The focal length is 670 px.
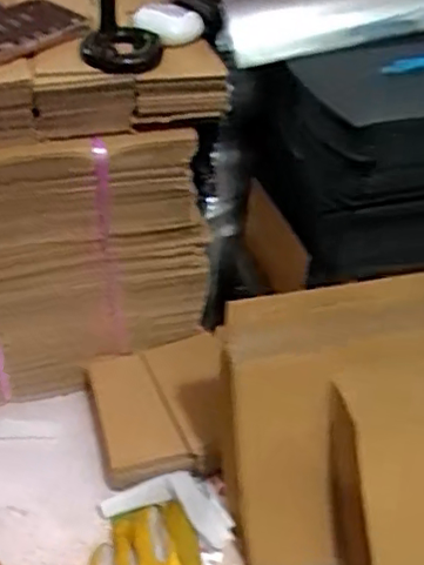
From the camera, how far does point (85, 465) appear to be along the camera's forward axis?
0.676 m

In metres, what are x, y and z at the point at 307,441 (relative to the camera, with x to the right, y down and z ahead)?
(0.080, 0.133, 0.557)

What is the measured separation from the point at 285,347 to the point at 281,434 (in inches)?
3.20

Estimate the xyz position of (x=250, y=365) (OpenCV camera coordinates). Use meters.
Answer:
(0.031, 0.067, 0.536)

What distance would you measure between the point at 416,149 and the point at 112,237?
0.960ft

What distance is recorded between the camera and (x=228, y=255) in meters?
0.759

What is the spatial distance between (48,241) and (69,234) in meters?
0.021

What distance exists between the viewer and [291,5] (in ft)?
2.069

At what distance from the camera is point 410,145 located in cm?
49.0

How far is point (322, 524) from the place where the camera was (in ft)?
1.892

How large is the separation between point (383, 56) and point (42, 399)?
1.602 feet

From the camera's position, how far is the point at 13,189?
58.8cm

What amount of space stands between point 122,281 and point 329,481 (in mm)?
286

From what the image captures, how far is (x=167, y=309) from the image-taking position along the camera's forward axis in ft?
2.383

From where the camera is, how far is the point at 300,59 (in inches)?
23.99

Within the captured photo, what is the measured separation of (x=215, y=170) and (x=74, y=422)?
1.028 feet

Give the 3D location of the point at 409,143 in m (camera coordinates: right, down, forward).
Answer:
(0.138, -0.097, 0.489)

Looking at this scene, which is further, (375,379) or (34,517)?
(34,517)

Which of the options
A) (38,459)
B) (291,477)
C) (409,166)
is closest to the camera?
(409,166)

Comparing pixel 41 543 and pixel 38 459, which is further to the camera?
pixel 38 459

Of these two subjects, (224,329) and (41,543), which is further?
(41,543)

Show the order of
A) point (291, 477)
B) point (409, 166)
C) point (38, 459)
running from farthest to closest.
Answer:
1. point (38, 459)
2. point (291, 477)
3. point (409, 166)

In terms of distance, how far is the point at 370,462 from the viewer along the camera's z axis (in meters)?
0.555
